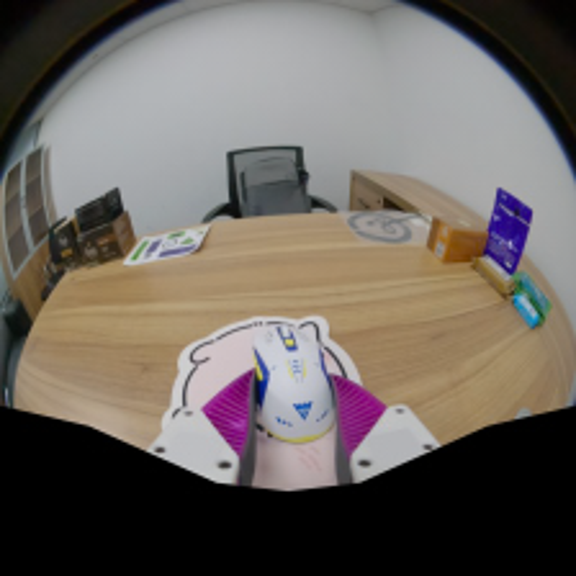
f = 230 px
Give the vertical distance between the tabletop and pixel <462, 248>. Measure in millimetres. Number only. 35
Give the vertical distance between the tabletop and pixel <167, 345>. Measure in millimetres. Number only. 0
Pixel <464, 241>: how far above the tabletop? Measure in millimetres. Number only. 51
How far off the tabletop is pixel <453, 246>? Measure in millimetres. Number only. 40
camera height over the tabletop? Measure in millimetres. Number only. 207
